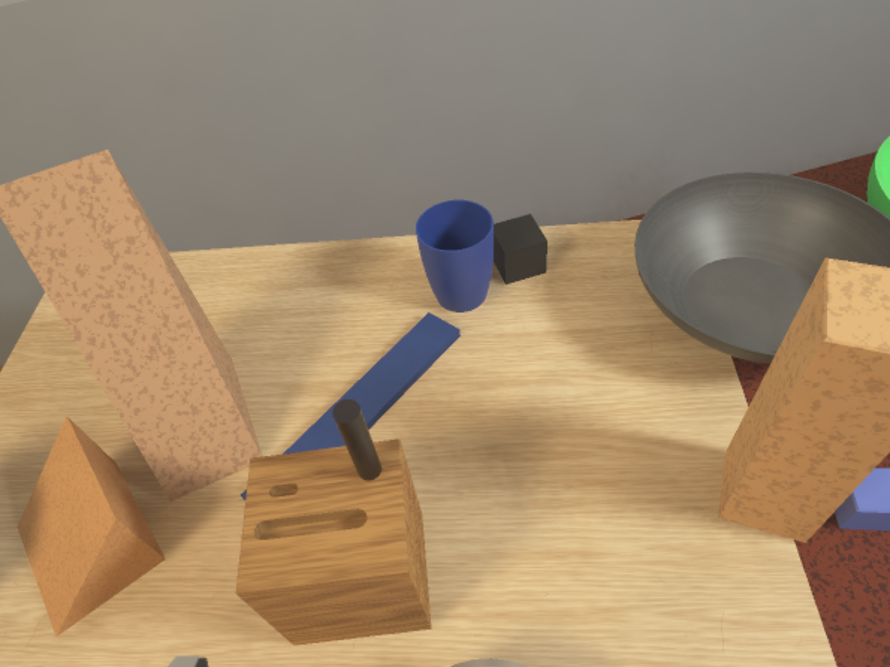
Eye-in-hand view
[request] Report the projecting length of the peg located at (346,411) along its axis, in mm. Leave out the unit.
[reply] 46
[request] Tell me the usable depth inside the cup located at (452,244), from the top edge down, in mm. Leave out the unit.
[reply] 57
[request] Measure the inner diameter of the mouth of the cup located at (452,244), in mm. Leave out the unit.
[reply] 45
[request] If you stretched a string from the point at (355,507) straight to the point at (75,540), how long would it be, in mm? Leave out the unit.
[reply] 161
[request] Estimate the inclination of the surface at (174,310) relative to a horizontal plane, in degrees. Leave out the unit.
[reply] 63
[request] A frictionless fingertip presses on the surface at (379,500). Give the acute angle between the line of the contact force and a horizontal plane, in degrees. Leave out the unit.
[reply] 90
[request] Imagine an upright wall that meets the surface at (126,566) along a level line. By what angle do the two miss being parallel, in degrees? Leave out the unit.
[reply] 0
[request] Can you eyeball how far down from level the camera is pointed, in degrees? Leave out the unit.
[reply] 50
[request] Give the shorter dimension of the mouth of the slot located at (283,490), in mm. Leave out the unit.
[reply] 5
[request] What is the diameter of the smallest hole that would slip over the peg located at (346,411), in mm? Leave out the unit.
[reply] 10
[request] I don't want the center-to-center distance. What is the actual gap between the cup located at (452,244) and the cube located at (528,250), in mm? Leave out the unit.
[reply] 8
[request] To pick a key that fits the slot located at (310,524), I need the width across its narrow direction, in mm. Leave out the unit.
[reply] 8
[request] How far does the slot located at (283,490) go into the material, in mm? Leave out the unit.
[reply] 5
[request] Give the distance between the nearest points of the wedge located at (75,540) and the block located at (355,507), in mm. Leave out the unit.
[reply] 72
